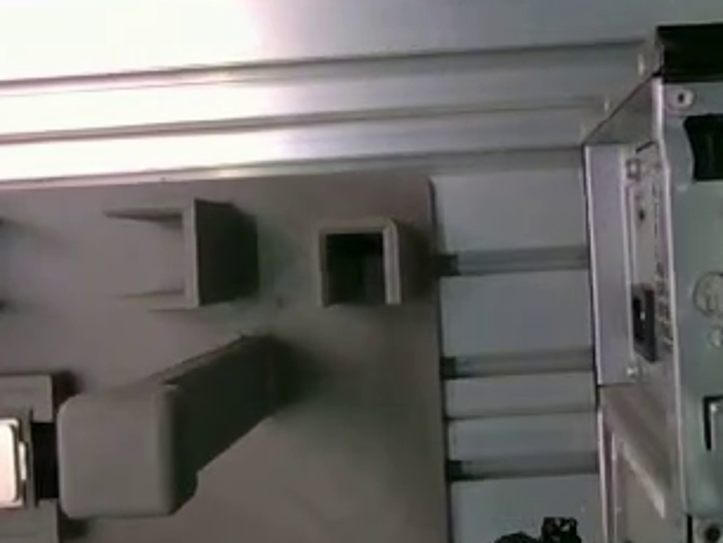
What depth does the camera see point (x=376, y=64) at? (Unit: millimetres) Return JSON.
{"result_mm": 368}
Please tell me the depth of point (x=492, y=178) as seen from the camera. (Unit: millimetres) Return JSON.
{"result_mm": 363}
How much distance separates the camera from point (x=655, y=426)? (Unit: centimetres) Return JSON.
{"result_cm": 26.8}
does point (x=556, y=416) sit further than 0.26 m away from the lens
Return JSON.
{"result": true}
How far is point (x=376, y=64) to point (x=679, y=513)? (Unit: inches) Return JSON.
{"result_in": 9.0}
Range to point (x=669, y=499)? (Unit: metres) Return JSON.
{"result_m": 0.203}
